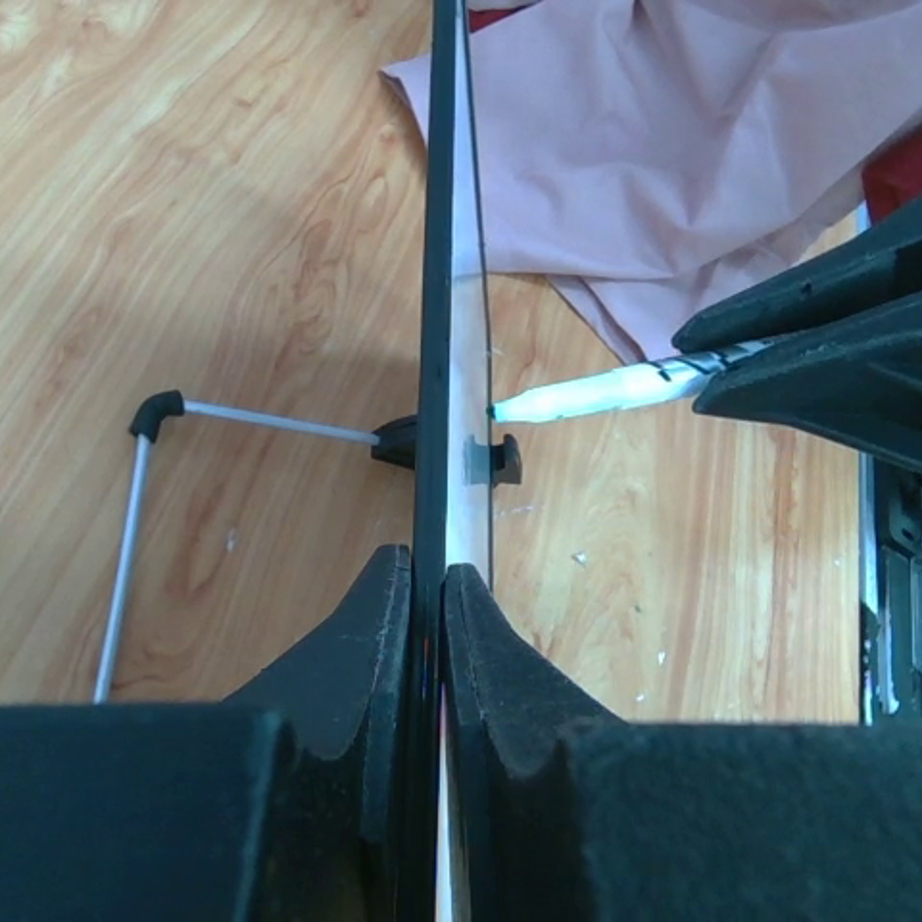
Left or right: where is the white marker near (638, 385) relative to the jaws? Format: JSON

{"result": "right"}

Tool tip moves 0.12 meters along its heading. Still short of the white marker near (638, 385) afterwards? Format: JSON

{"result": false}

